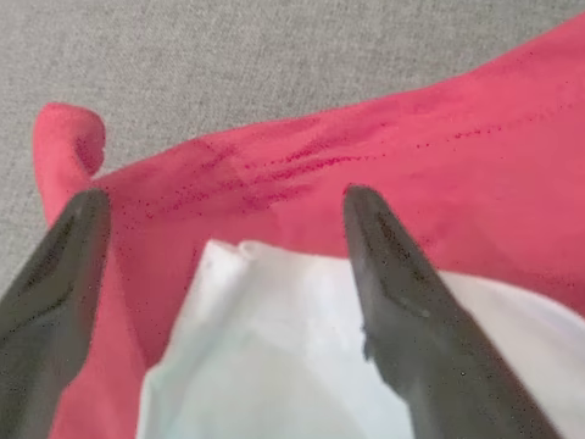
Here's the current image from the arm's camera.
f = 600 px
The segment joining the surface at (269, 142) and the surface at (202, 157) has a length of 21 mm.
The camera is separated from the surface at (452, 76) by 186 mm.
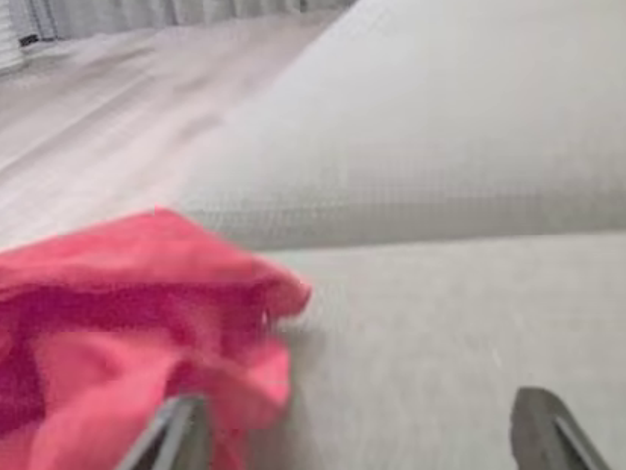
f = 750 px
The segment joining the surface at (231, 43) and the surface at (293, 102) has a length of 2538 mm.
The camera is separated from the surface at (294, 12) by 3622 mm.
